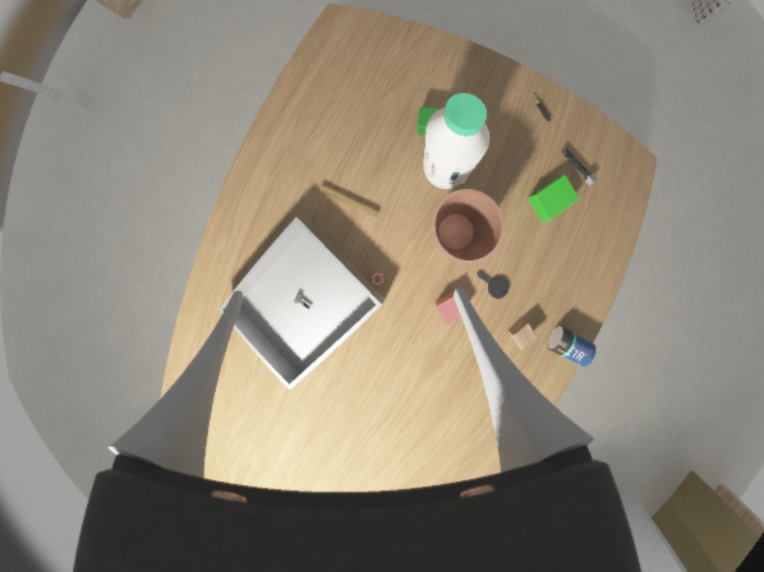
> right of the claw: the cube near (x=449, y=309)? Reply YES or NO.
YES
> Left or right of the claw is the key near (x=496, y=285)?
right
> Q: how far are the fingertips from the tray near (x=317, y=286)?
about 27.3 cm
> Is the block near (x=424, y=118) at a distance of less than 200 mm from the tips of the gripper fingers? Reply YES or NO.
NO
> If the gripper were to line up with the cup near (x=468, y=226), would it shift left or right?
right
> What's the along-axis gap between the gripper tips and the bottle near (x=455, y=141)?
about 14.7 cm
